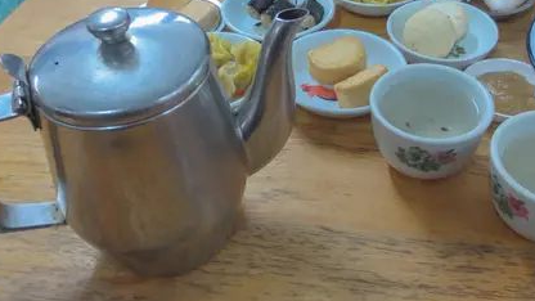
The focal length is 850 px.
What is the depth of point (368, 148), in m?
0.56
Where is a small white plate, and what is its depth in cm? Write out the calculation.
Location: (328, 36)
Edge pixels: (296, 86), (392, 45)
Span in the image = √((392 - 296)² + (86 - 45)²) = 104 px
Actual span ≈ 7.9 cm
Distance from the camera = focal length × actual span / span in the image = 850 × 7.9 / 104 = 64.6 cm
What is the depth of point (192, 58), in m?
0.43
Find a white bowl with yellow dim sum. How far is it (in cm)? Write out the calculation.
Location: (434, 34)
Edge pixels: (387, 27), (497, 40)
Span in the image = √((497 - 387)² + (40 - 27)²) = 111 px
Actual span ≈ 8.4 cm
Distance from the camera = focal length × actual span / span in the image = 850 × 8.4 / 111 = 64.3 cm
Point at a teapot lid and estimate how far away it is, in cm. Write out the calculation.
Location: (118, 67)
Edge pixels: (31, 88), (208, 44)
Span in the image = √((208 - 31)² + (88 - 44)²) = 182 px
Actual span ≈ 9.0 cm
Distance from the camera = focal length × actual span / span in the image = 850 × 9.0 / 182 = 42.0 cm
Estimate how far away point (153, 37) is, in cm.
43.6
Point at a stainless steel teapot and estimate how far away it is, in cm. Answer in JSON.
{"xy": [135, 136], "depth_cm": 41.6}
